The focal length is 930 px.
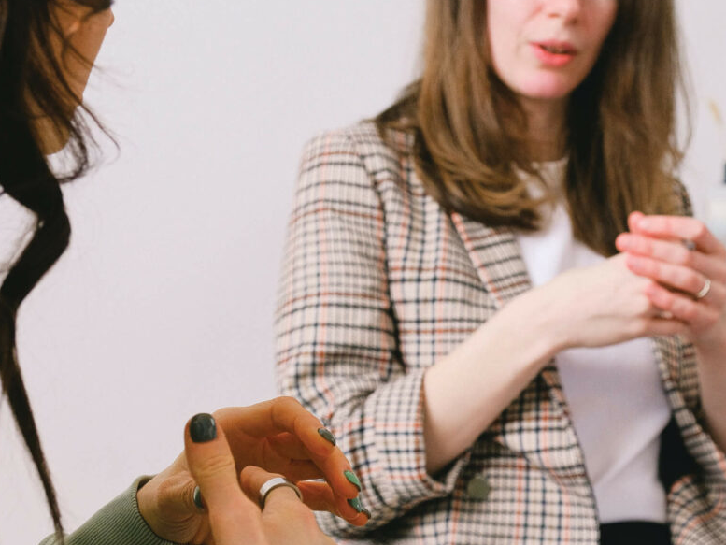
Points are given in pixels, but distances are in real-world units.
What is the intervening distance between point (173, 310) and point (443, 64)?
0.59m

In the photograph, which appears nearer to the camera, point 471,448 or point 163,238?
point 471,448

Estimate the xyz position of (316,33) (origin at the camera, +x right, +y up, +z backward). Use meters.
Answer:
(-0.08, 0.39, -1.50)

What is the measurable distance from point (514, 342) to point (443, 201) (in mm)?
202

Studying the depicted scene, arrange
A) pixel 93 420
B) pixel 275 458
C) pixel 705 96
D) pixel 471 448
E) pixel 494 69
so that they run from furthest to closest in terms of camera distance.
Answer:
pixel 705 96, pixel 93 420, pixel 494 69, pixel 471 448, pixel 275 458

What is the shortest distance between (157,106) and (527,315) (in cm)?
74

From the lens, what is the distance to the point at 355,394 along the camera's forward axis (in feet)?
2.97

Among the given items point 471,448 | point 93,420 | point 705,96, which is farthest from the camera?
point 705,96

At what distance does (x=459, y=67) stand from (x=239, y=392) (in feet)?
2.19

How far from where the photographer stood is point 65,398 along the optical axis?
1335mm

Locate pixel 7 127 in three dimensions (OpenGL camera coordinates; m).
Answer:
(-0.17, 0.07, -0.46)

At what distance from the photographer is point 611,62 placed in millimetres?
1165

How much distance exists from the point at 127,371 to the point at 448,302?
2.05 ft

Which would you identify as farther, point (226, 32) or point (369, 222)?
point (226, 32)

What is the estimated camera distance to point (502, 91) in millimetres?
1112

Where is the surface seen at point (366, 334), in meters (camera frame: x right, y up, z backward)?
(0.00, -0.06, -0.93)

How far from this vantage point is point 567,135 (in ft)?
3.85

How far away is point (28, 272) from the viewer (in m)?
0.52

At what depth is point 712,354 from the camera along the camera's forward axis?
0.97 m

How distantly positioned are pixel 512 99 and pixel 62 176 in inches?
26.7

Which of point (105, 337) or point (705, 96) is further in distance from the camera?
point (705, 96)

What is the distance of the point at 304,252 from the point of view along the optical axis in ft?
3.16

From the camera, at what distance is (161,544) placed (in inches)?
25.1
